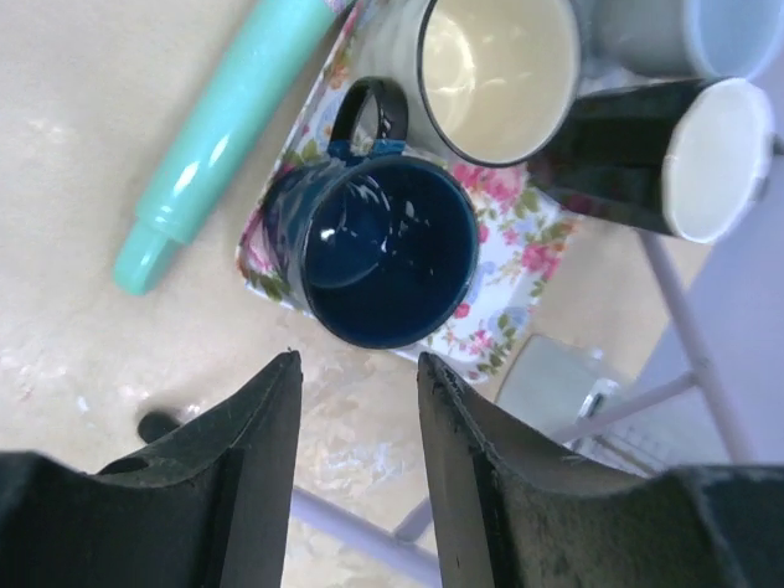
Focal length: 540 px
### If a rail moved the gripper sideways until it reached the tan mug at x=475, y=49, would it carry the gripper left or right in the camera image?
right

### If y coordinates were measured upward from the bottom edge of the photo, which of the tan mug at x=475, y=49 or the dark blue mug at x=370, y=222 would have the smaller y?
the dark blue mug

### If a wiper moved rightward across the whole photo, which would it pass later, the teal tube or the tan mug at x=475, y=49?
the tan mug

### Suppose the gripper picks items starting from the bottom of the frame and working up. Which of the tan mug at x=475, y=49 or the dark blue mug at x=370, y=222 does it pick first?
the dark blue mug

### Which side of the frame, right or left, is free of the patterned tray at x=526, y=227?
left

